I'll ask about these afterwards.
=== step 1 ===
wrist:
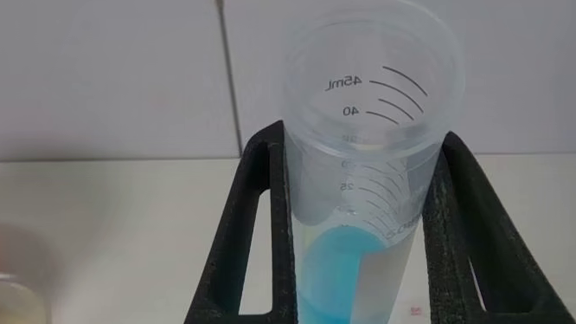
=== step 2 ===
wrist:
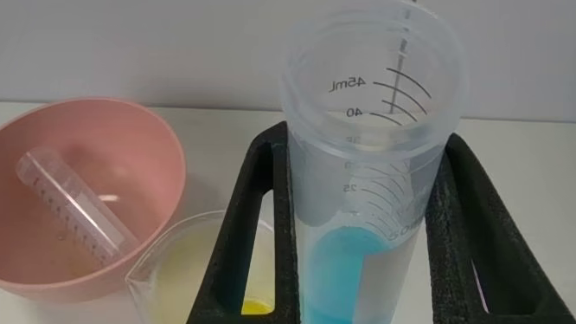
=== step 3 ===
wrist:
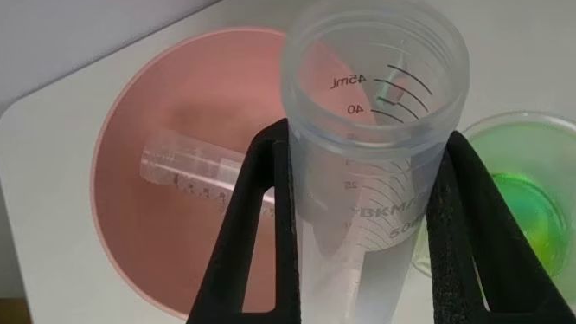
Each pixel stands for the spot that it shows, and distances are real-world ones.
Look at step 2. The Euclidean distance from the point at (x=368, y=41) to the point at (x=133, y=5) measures 13 in.
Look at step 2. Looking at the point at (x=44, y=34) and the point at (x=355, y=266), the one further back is the point at (x=44, y=34).
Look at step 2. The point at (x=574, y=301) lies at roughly 15 in from the camera.
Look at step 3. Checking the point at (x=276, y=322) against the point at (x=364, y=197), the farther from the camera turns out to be the point at (x=364, y=197).
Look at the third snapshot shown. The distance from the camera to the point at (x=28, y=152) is 16 in.
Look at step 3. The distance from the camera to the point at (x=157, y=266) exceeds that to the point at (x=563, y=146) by 3 in.
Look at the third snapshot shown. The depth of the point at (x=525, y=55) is 13 in.
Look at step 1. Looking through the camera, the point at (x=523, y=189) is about 18 in away.
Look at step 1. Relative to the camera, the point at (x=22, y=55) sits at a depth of 16 in.
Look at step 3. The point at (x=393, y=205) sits 4 in from the camera.
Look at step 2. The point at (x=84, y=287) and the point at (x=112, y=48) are 8 in apart.
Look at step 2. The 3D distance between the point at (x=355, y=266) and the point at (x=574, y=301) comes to 13 in.
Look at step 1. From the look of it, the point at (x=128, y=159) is 20 in from the camera.
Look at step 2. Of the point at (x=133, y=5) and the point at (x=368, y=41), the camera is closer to the point at (x=368, y=41).
